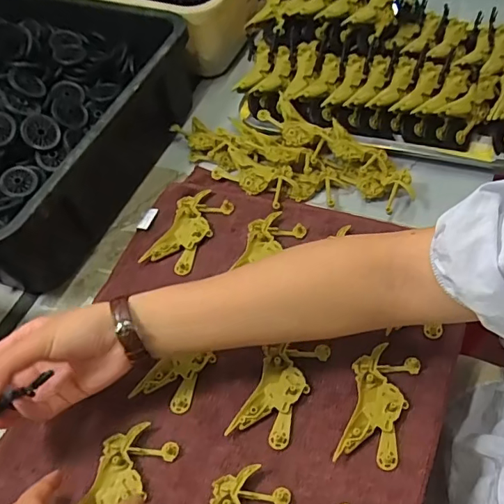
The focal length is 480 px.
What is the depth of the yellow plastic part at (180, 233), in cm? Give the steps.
Endpoints: (206, 189), (155, 262)
Real span ≈ 9.2 cm
Span in the image = sqrt((206 - 155)^2 + (262 - 189)^2) = 89 px
Distance from the camera = focal length * real span / span in the image = 480 * 9.2 / 89 = 49.6 cm
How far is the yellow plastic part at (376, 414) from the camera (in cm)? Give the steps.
Endpoints: (410, 357), (385, 471)
Real span ≈ 9.7 cm
Span in the image = sqrt((410 - 385)^2 + (471 - 357)^2) = 117 px
Distance from the camera = focal length * real span / span in the image = 480 * 9.7 / 117 = 39.8 cm
